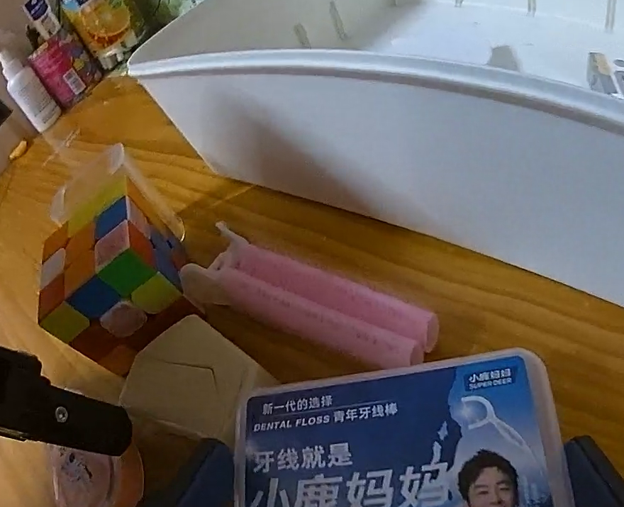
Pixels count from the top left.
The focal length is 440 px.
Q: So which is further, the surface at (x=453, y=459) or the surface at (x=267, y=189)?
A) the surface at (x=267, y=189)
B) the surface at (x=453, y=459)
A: A
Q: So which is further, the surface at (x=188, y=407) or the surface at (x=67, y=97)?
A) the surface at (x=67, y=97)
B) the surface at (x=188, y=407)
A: A
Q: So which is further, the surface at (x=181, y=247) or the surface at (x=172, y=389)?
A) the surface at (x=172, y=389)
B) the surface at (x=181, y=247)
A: B
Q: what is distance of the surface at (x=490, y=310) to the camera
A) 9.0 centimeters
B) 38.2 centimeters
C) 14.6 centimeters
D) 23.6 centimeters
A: C
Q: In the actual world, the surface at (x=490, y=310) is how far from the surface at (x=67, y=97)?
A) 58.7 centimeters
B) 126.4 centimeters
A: A
